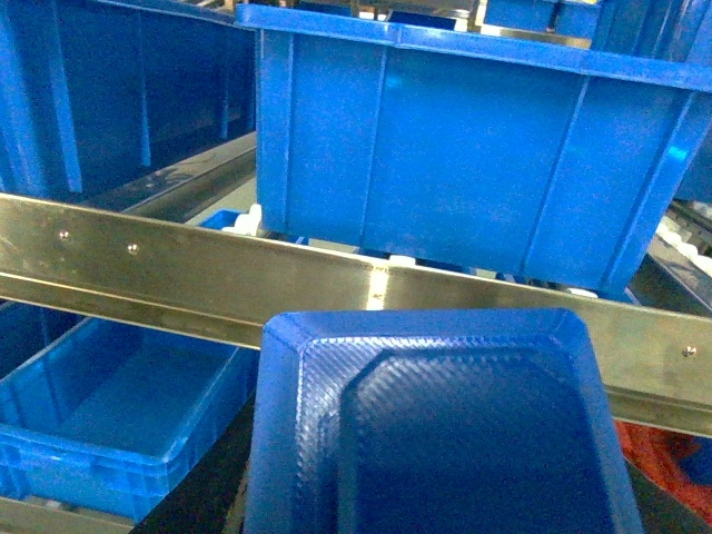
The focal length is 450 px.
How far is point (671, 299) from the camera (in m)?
0.352
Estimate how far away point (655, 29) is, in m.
0.682
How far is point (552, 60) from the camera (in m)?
0.279
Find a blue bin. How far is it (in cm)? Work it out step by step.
Position in the image: (438, 145)
Opposite edges: (258, 121), (679, 182)
Span in the image = sqrt((679 - 258)**2 + (182 - 121)**2) = 425 px
Physical span ~ 30.9 cm
Depth = focal length * physical span / span in the image = 450 * 30.9 / 425 = 32.7 cm
